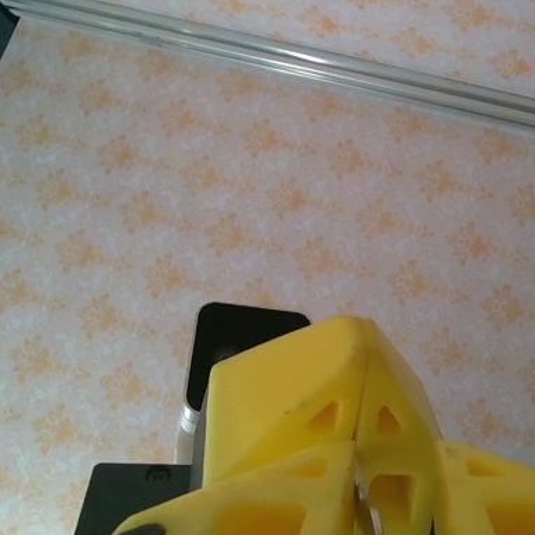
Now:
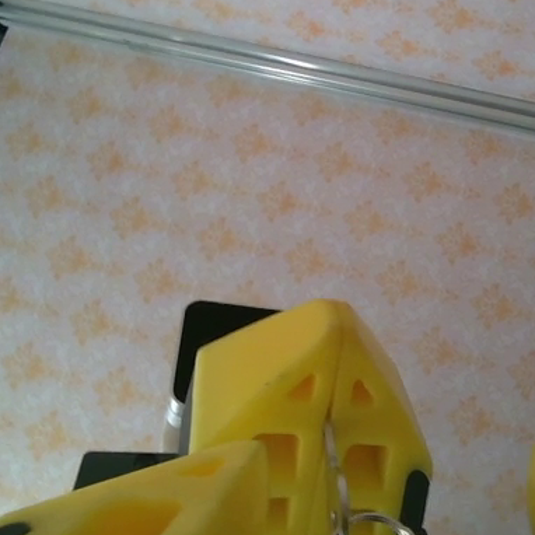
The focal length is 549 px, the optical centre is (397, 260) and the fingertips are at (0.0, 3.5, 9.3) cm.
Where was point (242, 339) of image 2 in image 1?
[261, 357]
